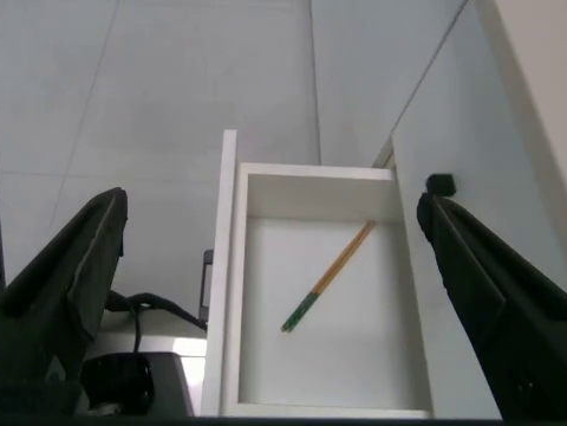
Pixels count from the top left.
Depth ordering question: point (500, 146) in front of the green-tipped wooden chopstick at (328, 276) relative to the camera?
Yes.
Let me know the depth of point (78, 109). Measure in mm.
Estimated at 1216 millimetres.
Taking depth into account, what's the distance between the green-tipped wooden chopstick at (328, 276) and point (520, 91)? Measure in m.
Somewhere around 0.414 metres.
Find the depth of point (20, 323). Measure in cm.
I'd say 7.1 centimetres.
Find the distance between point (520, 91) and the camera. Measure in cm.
29.2 centimetres.
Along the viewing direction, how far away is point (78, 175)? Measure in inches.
It's about 43.9 inches away.
